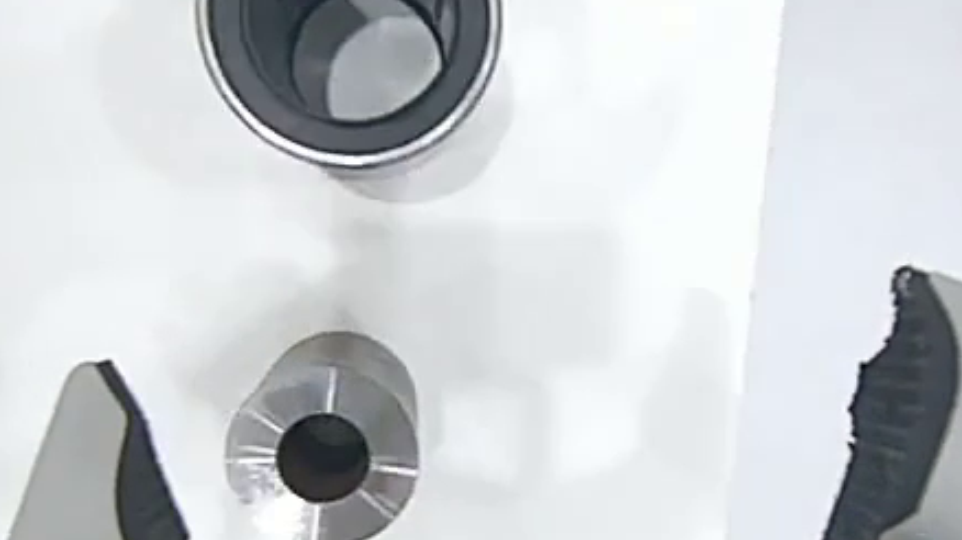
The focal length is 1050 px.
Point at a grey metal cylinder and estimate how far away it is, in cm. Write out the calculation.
Location: (321, 453)
Opposite edges: (257, 387), (407, 501)
Apparent size = √((407 - 257)² + (501 - 387)²) = 188 px
Physical size ≈ 3.8 cm
Depth = focal length × physical size / apparent size = 1050 × 3.8 / 188 = 21.2 cm
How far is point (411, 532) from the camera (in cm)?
26.3
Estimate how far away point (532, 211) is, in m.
0.254
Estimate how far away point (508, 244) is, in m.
0.255
